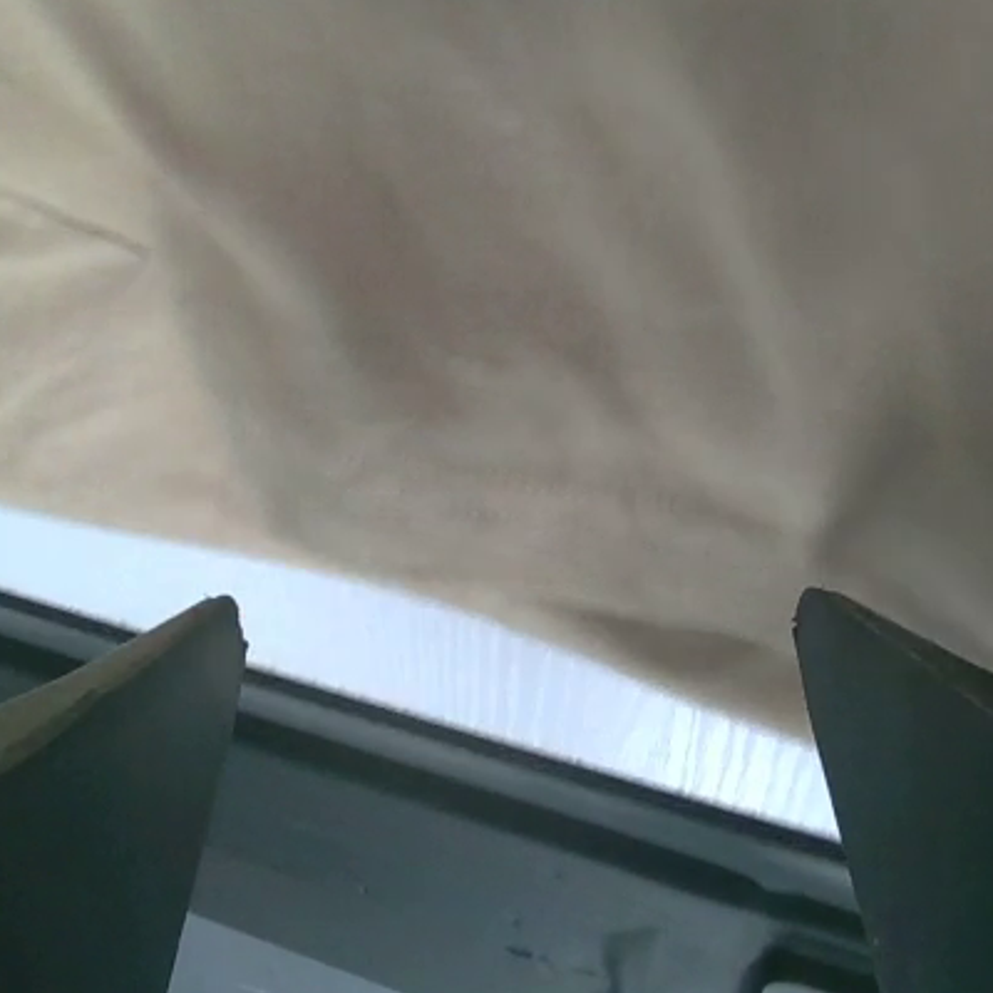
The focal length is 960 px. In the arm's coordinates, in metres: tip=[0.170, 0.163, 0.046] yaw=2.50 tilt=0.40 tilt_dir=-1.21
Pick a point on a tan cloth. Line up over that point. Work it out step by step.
Tan cloth: pixel (609, 271)
Where the gripper would land: (589, 473)
Gap right in the picture ~ 0.002 m
Gap up in the picture ~ 0.040 m
Picture right, in the arm's axes = (cos(yaw), sin(yaw)) = (cos(2.50), sin(2.50)) = (-0.801, 0.598)
Picture up, in the arm's axes = (-sin(yaw), cos(yaw)) = (-0.598, -0.801)
Move = gap right * picture right + gap up * picture up = 0.002 * (-0.801, 0.598) + 0.040 * (-0.598, -0.801) = (-0.026, -0.031) m
New position = tip + move = (0.170, 0.163) + (-0.026, -0.031) = (0.144, 0.132) m
Length of the move = sqrt((-0.026)**2 + (-0.031)**2) = 0.040 m
Lined up before the move (within 0.02 m)? 0.040 >= 0.02, so no
